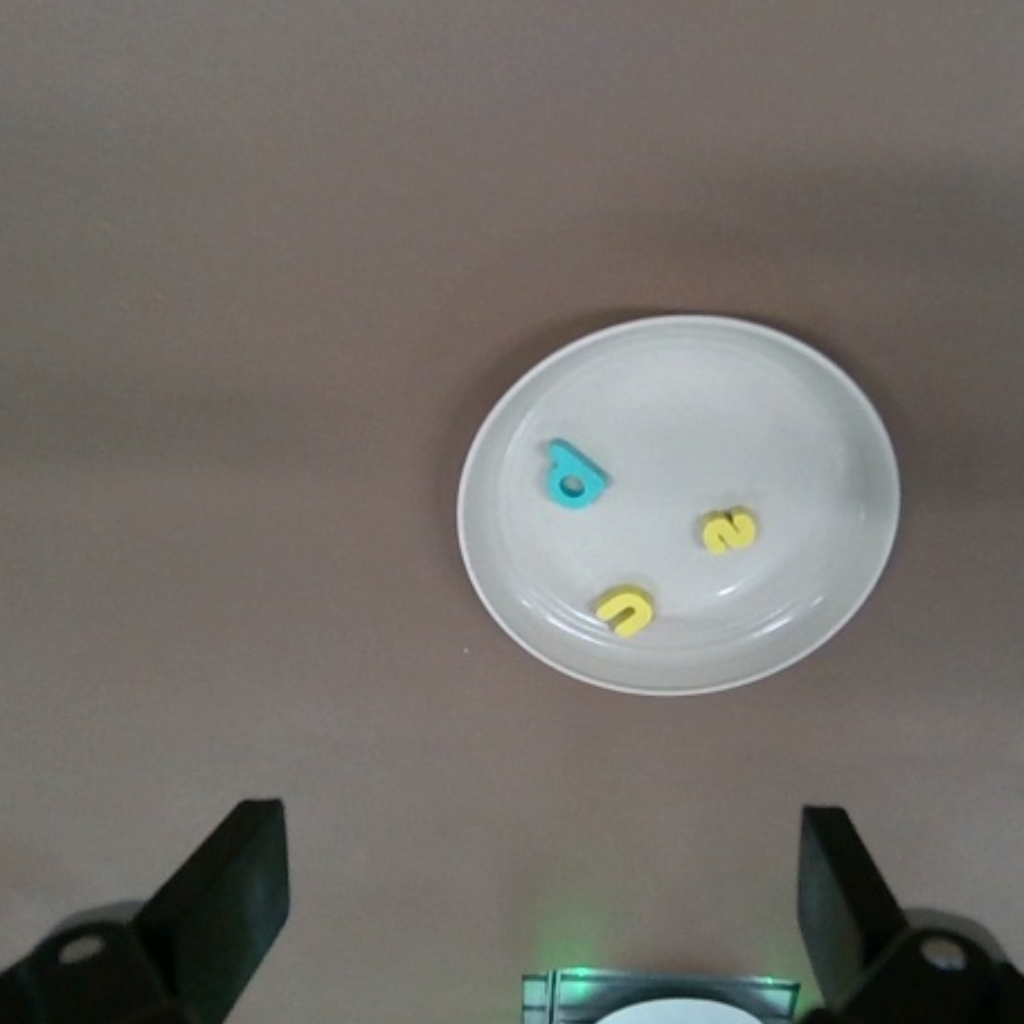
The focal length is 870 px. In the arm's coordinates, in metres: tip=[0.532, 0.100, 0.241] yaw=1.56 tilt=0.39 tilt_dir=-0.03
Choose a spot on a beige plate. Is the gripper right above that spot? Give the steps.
Beige plate: pixel (676, 505)
Where the gripper would land: (581, 374)
Gap right in the image ≈ 0.043 m
Gap up in the image ≈ -0.067 m
Image right, in the arm's axes = (cos(yaw), sin(yaw)) = (cos(1.56), sin(1.56)) = (0.011, 1.000)
Image up, in the arm's axes = (-sin(yaw), cos(yaw)) = (-1.000, 0.011)
Move = gap right × image right + gap up × image up = 0.043 × (0.011, 1.000) + (-0.067) × (-1.000, 0.011) = (0.067, 0.042) m
Target = tip + move = (0.532, 0.100) + (0.067, 0.042) = (0.599, 0.142) m
Length of the move = √(0.067² + 0.042²) = 0.079 m
Lined up (within 0.02 m)? 0.079 ≥ 0.02, so no
